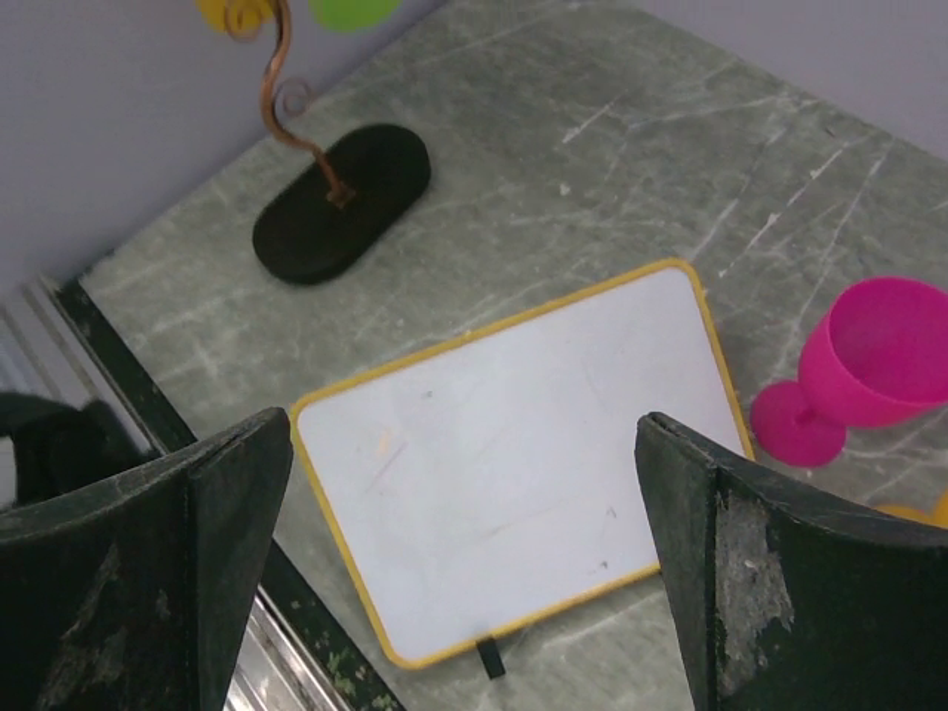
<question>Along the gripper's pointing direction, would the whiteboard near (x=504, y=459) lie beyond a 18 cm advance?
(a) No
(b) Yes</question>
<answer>a</answer>
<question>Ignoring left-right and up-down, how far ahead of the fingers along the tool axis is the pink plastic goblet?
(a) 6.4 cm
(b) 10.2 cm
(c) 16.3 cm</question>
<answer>c</answer>
